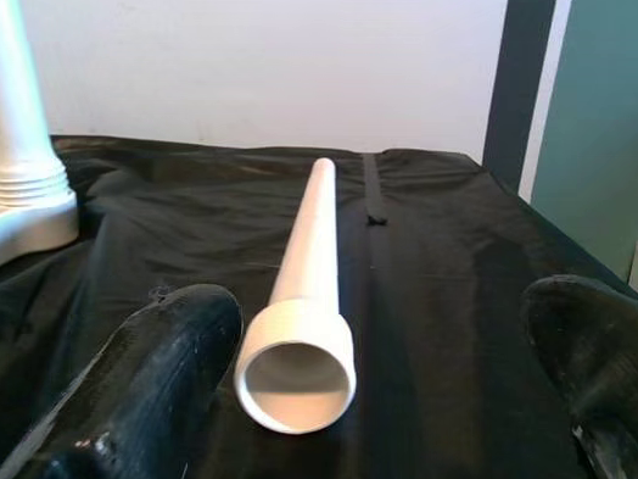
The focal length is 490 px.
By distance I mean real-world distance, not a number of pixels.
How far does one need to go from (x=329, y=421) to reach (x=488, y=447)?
59 millimetres

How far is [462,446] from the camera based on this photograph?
0.174 m

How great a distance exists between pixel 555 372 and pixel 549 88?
75.1cm

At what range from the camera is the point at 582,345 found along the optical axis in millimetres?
79

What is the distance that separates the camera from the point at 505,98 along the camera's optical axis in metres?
0.728

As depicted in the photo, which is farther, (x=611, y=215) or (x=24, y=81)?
(x=611, y=215)

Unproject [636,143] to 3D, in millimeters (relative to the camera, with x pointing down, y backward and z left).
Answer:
(-156, -767, -514)

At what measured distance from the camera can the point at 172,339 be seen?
73mm

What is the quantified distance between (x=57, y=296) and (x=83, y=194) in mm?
207

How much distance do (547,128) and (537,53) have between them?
0.381ft

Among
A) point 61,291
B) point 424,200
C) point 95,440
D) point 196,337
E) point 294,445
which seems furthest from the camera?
point 424,200

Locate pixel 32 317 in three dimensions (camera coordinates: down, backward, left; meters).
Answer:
(0.041, -0.263, 0.151)

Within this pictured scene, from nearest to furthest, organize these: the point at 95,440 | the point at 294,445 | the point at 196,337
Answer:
the point at 95,440 → the point at 196,337 → the point at 294,445

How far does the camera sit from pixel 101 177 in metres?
0.527

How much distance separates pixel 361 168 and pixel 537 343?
1.706 ft

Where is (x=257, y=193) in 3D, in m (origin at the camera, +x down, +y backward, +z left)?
(-0.048, -0.517, 0.064)

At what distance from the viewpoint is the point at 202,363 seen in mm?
80

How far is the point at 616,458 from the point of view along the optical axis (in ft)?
0.228

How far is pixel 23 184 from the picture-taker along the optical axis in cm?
37.2

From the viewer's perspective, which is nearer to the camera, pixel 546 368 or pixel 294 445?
pixel 546 368

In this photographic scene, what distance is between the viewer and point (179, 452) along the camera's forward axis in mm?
72
